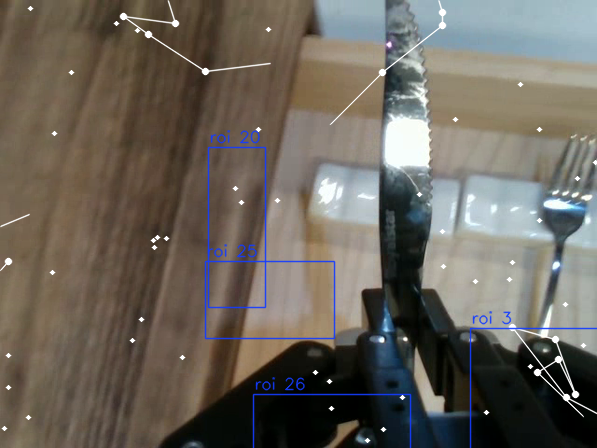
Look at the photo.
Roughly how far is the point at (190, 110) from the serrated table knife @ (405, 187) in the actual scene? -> 21.7 centimeters
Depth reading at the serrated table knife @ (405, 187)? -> 15.9 centimeters
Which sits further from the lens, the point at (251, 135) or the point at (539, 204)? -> the point at (539, 204)
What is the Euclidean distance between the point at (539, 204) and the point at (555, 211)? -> 1.1 centimeters
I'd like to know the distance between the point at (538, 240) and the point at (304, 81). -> 19.4 centimeters
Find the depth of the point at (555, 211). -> 38.0 centimeters
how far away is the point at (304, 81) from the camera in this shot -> 39.2 centimeters
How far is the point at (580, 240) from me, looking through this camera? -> 38.1 centimeters
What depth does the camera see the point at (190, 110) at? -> 34.5 centimeters
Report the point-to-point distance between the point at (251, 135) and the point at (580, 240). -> 23.0 centimeters
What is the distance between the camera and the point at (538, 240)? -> 38.7 centimeters
